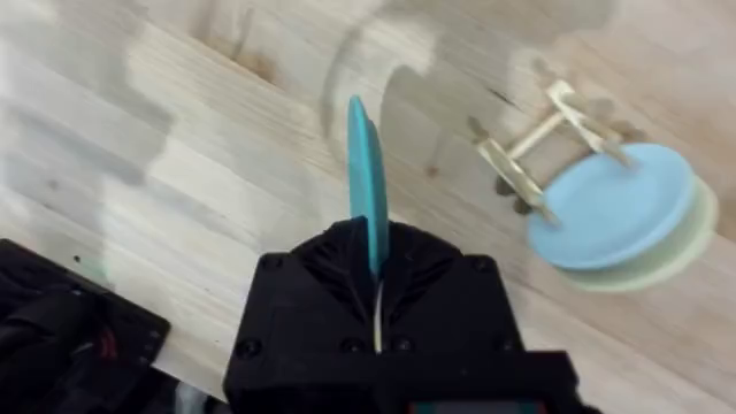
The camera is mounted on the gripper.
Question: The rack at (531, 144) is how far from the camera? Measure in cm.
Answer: ~34.9 cm

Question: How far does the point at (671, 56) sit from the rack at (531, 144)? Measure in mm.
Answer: ~120 mm

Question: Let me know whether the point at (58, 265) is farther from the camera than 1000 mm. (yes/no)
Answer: no

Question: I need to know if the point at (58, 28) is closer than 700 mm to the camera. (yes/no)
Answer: yes

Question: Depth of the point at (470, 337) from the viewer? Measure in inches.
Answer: ~4.6 in

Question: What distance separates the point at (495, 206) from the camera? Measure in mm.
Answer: ~382 mm

